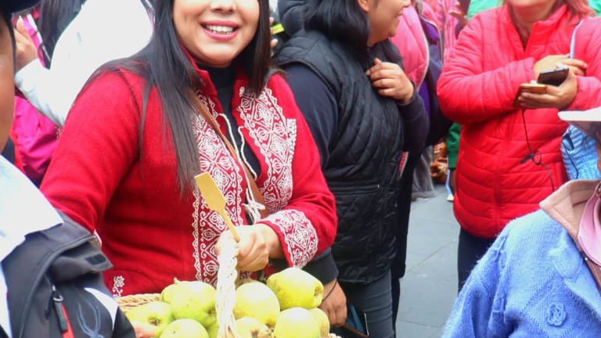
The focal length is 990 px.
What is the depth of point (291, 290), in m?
2.578
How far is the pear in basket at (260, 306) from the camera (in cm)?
241.0
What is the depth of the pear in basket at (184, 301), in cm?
240.2
